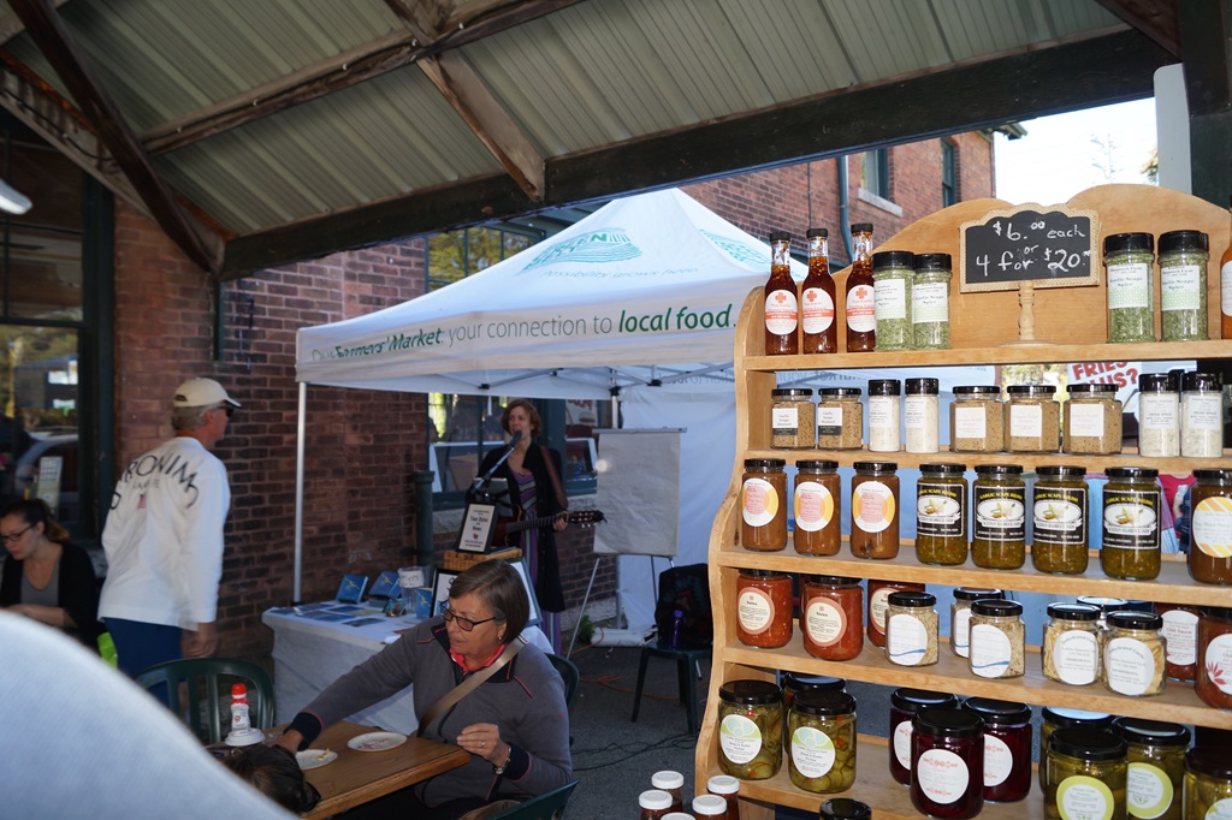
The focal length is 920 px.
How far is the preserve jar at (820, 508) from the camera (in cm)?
125.8
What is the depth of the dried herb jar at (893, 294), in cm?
122.7
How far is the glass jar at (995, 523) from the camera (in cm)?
108.5
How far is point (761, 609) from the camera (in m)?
1.228
